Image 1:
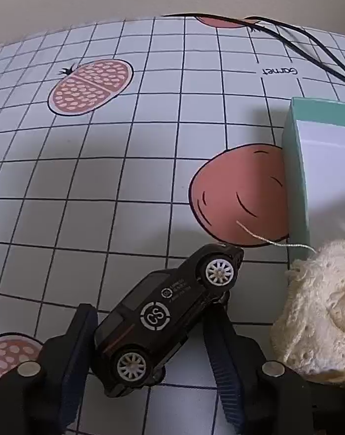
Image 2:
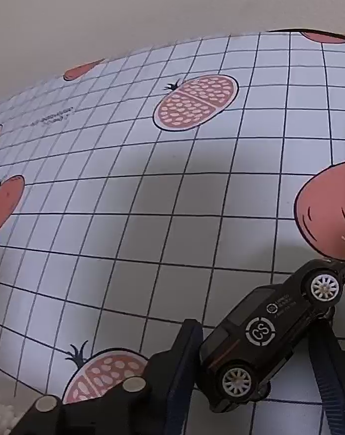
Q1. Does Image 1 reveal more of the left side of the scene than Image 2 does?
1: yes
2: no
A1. 2: no

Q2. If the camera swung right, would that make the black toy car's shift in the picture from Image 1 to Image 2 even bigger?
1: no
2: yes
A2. 1: no

